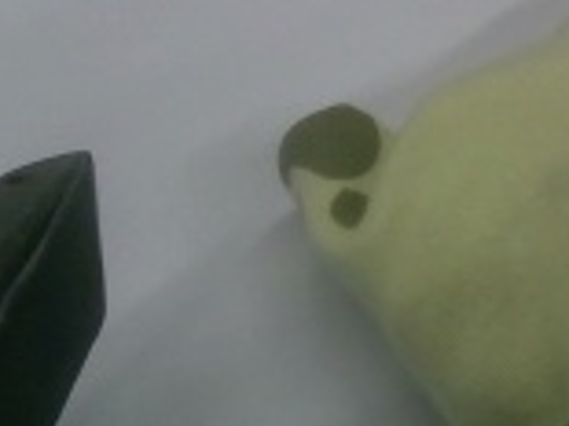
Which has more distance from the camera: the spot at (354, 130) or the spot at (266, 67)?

The spot at (266, 67).

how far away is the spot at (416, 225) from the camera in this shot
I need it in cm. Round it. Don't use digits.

Nine centimetres.

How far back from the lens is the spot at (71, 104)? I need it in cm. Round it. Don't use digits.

Fourteen centimetres.

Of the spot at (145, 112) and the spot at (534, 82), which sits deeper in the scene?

The spot at (145, 112).

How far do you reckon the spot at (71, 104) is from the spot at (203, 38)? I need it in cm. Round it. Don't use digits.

Three centimetres.

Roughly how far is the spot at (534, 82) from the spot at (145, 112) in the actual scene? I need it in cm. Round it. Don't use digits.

Seven centimetres.

